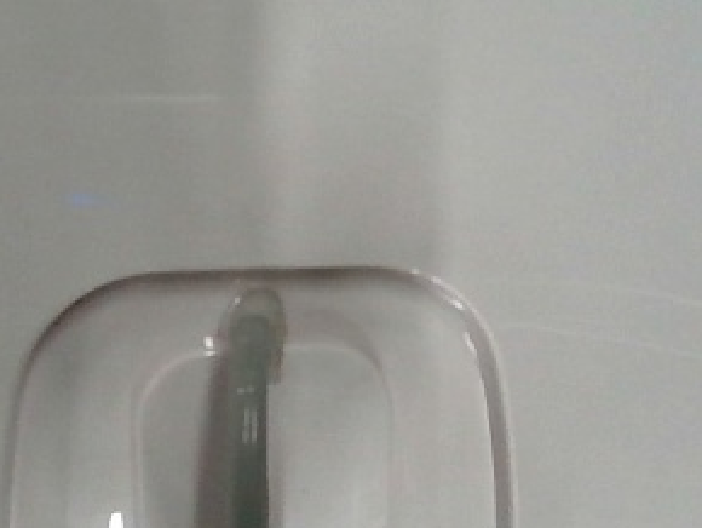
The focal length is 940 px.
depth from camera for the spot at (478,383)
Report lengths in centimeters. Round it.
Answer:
17 cm
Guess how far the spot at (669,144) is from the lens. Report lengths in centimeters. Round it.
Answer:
17 cm
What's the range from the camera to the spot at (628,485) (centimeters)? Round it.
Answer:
17 cm
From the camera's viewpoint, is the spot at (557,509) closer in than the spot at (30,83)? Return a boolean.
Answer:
false
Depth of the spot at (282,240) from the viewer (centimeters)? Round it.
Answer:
16 cm
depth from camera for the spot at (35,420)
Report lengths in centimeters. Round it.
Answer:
16 cm
